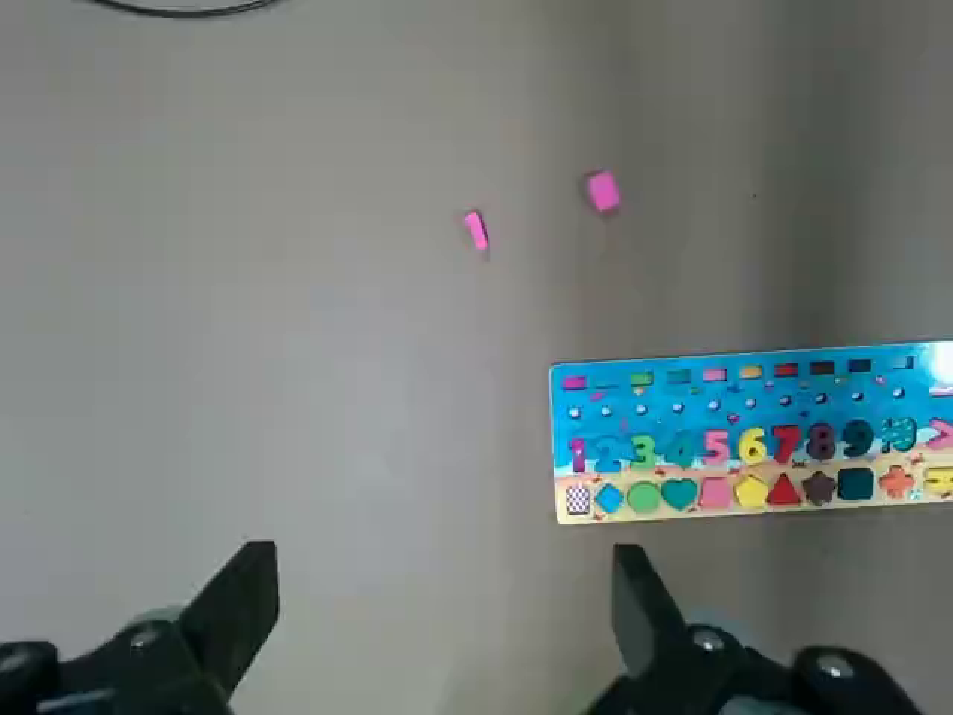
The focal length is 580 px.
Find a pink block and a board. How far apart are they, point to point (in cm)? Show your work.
Pink block: at (603, 189), depth: about 56.9 cm
Board: at (825, 428), depth: about 61.4 cm
Offset in the image plane: about 34.6 cm
Depth offset = 61.4 - 56.9 = 4.5 cm
Distance = sqrt(offset in the image plane^2 + depth offset^2) = sqrt(34.6^2 + 4.5^2) = 34.9 cm
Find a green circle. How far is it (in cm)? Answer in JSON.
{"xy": [644, 495], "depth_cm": 62.8}
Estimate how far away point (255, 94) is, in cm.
57.0
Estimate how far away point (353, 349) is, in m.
0.611
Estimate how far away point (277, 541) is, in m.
0.649
